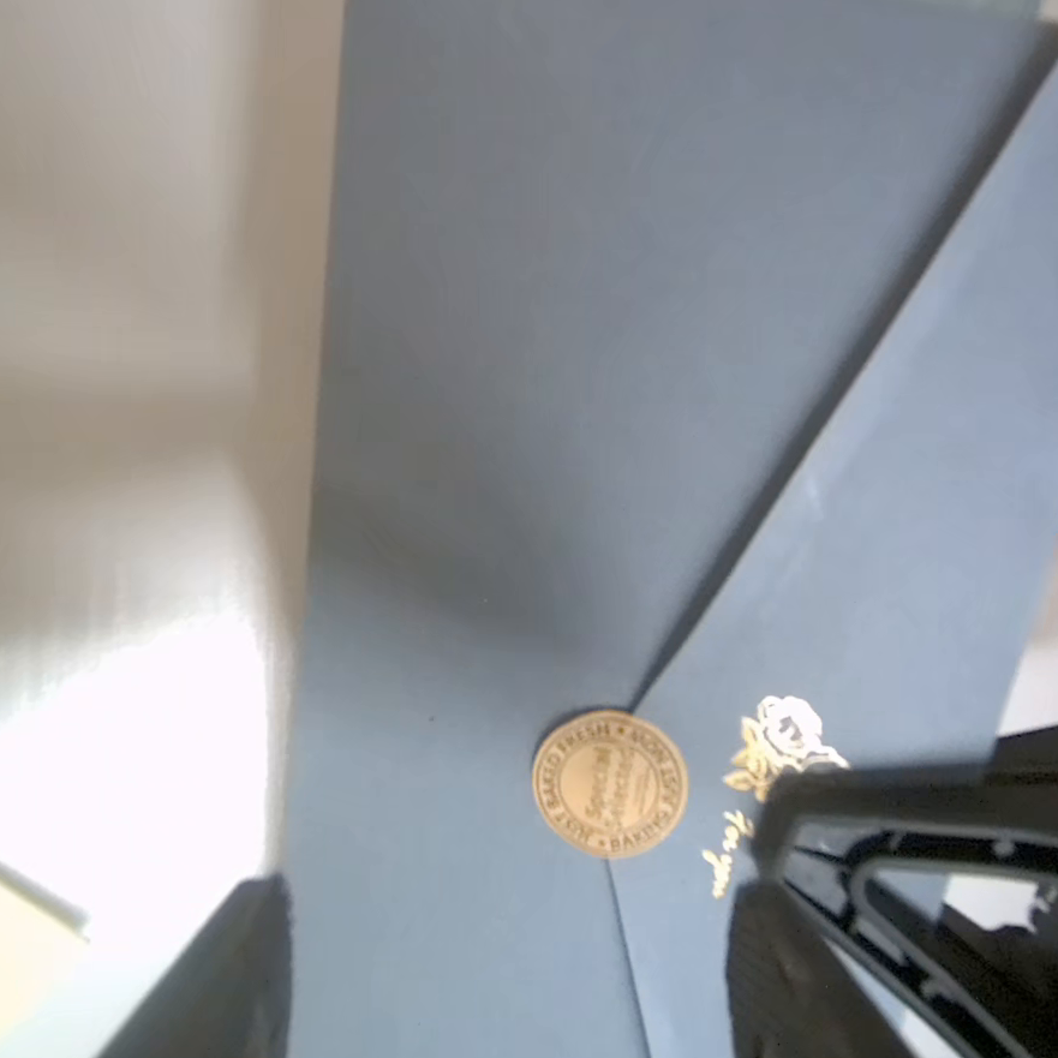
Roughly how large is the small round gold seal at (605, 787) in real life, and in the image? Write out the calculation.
Actual size ≈ 2.5 cm
Endpoints: (558, 835), (662, 731)
Apparent size = √((662 − 558)² + (835 − 731)²) = 147 px
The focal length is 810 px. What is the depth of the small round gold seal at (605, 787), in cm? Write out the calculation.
Distance from the camera = focal length × actual size / apparent size = 810 × 2.5 / 147 = 13.8 cm
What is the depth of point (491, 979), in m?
0.145
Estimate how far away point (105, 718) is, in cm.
13.3
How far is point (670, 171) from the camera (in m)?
0.110
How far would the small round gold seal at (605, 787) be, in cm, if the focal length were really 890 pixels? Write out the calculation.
Distance from the camera = focal length × actual size / apparent size = 890 × 2.5 / 147 = 15.1 cm
